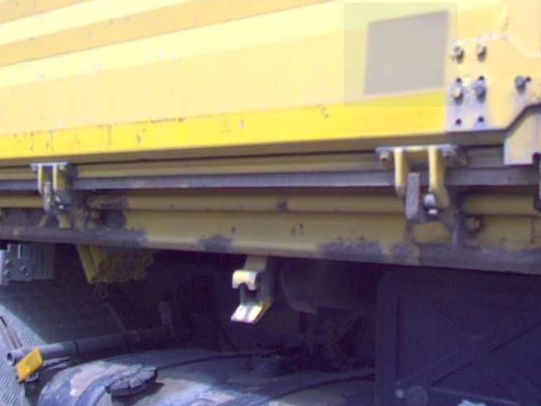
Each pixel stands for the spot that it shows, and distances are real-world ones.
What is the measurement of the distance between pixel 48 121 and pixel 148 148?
0.42 meters

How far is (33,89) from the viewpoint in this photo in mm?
2023

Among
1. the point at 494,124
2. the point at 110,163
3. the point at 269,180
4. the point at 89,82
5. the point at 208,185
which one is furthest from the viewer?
the point at 89,82

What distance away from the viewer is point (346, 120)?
170 centimetres

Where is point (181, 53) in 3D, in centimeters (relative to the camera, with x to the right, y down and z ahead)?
(-21, -34, 189)

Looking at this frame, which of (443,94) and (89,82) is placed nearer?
(443,94)

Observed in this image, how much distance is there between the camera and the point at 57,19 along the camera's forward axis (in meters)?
1.99

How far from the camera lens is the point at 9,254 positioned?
2.77 m

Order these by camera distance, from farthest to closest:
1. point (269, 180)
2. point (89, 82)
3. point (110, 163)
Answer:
point (89, 82) > point (110, 163) > point (269, 180)

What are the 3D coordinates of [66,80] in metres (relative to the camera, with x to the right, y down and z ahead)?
(-0.48, -0.28, 1.94)

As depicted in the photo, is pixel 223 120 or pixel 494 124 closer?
pixel 494 124

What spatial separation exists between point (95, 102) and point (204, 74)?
0.49 meters

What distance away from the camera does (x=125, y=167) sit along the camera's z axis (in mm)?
1616

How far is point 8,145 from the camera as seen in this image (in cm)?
207

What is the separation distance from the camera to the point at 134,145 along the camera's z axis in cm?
193

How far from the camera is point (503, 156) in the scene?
117cm

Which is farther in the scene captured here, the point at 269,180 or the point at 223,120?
the point at 223,120

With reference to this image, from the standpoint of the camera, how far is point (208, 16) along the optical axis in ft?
6.13

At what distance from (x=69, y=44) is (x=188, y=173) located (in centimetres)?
61

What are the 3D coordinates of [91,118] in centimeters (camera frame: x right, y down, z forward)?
(-42, -19, 196)

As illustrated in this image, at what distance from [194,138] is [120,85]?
1.63ft

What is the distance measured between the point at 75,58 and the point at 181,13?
0.91 feet

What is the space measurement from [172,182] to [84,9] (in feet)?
2.05
